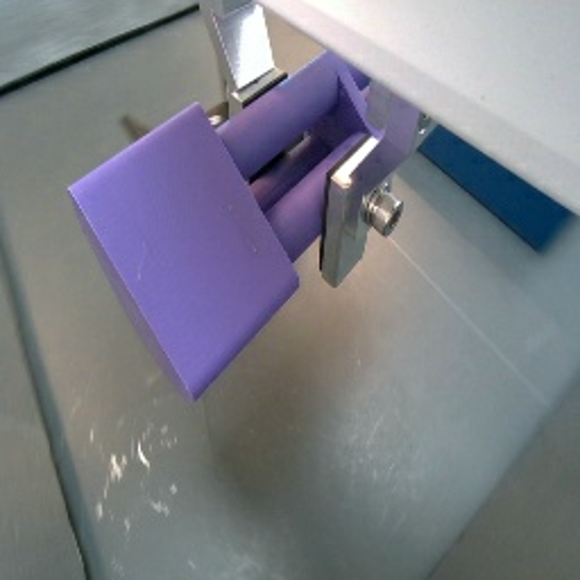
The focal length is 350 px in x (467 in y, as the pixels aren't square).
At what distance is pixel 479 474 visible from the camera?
19.7 centimetres

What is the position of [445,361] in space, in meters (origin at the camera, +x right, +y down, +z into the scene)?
(0.105, 0.035, 0.229)

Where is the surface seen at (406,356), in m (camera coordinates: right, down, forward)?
(0.081, 0.033, 0.231)

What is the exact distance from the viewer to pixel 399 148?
0.380 feet

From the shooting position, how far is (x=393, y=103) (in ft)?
0.361

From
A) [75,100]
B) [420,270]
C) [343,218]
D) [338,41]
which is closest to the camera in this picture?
[338,41]

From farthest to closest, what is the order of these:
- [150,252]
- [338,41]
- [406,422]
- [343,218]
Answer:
[406,422]
[343,218]
[150,252]
[338,41]

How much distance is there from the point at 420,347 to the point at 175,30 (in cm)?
40.5

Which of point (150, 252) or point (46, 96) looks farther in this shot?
point (46, 96)

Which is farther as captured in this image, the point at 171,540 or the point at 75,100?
the point at 75,100

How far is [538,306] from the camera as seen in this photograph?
0.245 m

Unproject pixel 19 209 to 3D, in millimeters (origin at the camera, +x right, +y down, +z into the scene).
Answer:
(-228, -52, 303)

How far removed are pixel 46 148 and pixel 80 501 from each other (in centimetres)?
26.5

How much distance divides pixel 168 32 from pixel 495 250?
0.406 metres

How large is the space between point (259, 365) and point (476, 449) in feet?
0.443

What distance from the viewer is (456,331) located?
238 millimetres

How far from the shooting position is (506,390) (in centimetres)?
21.9

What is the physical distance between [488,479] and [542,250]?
14.8cm

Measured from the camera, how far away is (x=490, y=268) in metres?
0.261

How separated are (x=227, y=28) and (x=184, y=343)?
8.7 cm

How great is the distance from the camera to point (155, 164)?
103 mm

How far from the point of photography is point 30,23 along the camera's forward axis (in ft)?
1.263
